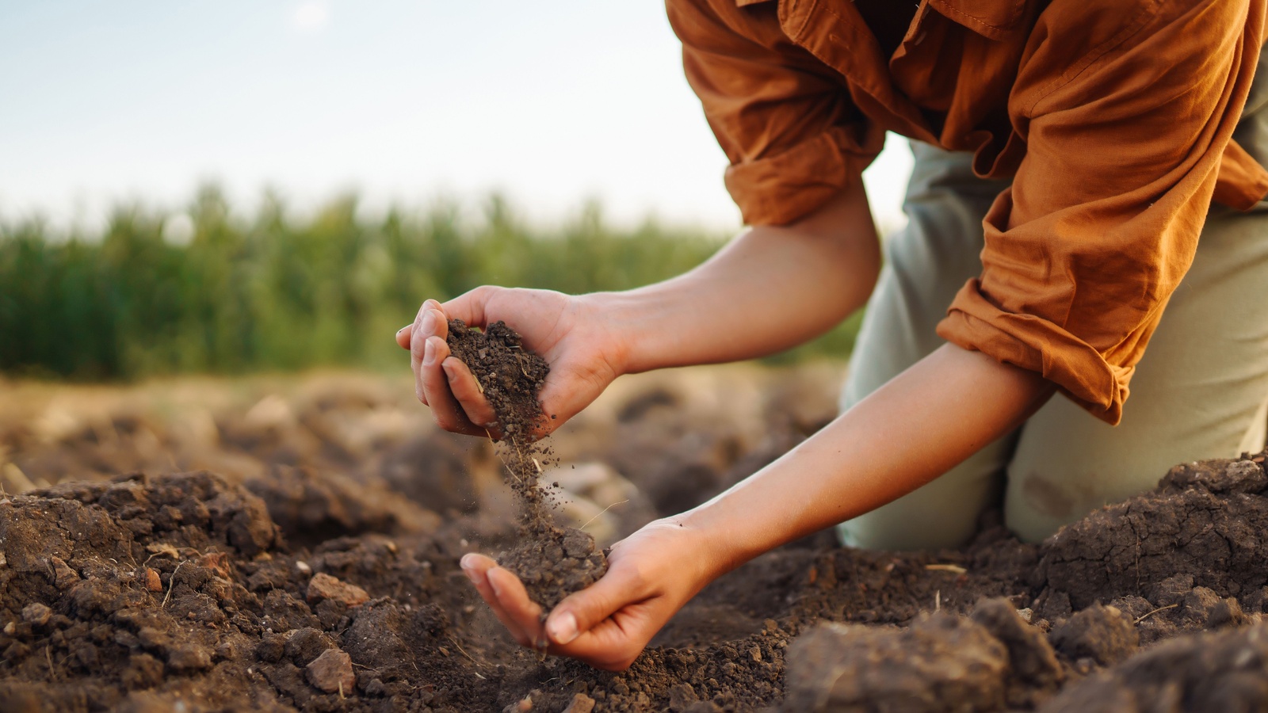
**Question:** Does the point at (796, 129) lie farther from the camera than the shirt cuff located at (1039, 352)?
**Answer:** Yes.

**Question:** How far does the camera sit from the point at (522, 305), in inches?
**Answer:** 30.0 inches.

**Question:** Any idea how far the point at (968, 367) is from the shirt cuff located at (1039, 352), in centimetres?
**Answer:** 5.2 centimetres.

